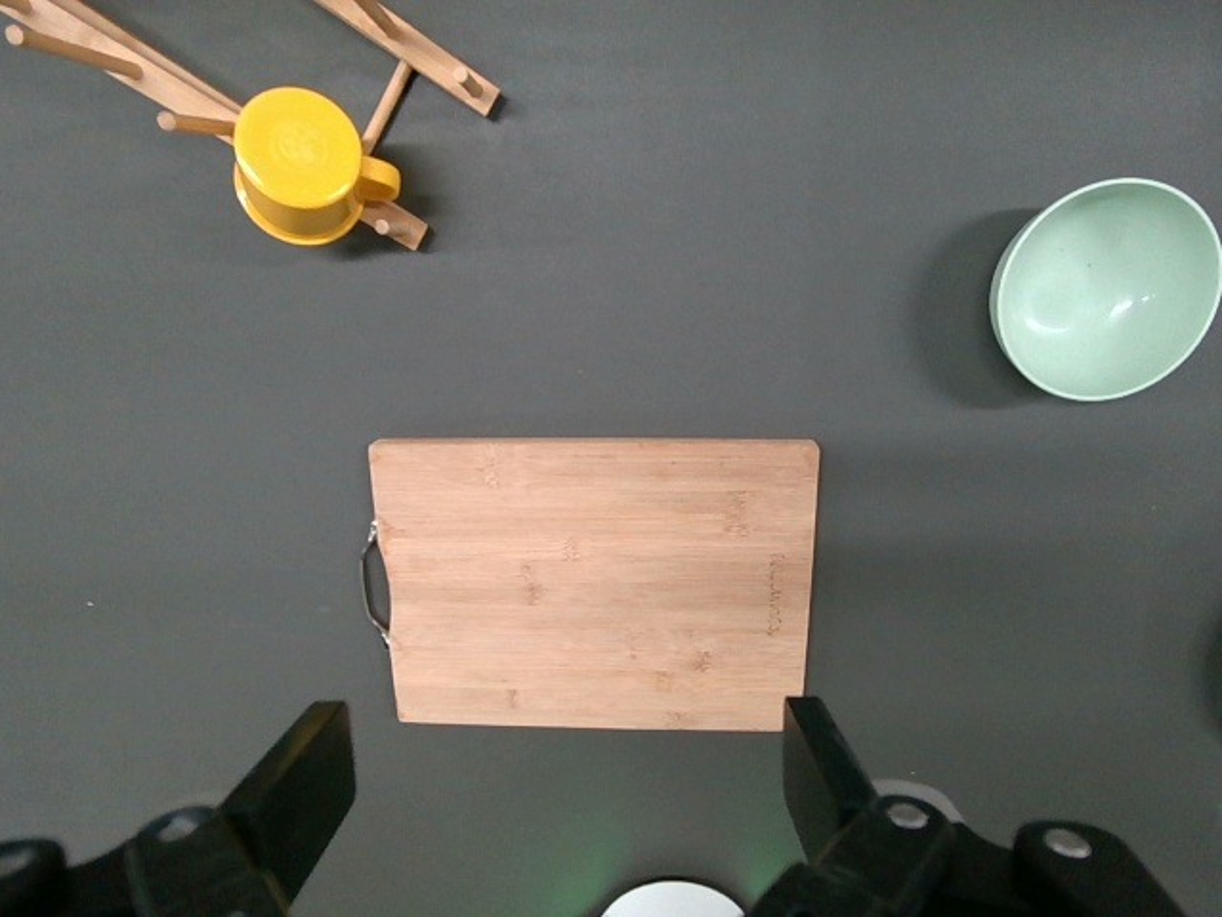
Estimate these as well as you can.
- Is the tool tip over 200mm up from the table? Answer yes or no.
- yes
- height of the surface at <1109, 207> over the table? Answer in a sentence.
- It's 28mm up.
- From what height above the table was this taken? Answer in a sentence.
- The camera is at 538mm.
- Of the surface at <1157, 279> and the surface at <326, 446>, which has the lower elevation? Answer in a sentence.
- It's the surface at <326, 446>.
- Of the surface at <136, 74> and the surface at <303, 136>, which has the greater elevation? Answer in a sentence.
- The surface at <303, 136> is higher.
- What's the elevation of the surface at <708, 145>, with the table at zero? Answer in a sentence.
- Its height is 0mm.
